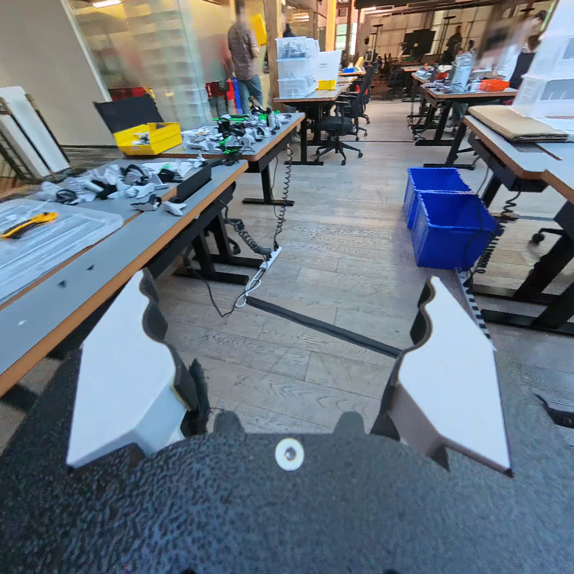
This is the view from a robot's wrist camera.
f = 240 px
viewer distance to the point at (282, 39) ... 2.62 m
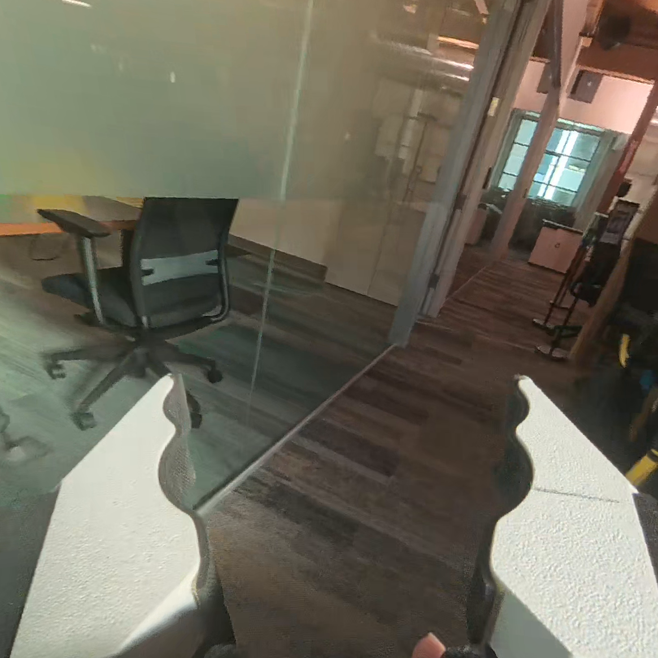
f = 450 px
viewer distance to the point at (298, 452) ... 1.78 m
